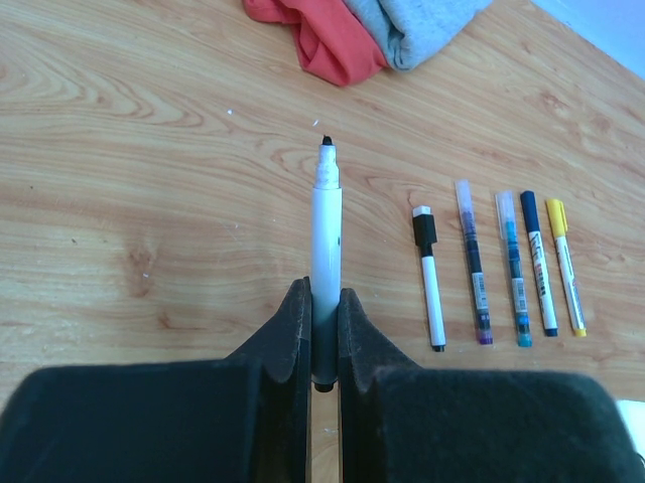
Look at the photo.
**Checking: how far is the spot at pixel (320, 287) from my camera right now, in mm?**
121

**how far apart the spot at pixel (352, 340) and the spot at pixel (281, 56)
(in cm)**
26.0

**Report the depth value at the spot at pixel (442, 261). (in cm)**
32.0

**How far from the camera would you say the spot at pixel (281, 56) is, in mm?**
291

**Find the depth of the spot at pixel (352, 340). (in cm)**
9.2

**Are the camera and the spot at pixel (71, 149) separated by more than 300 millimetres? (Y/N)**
N

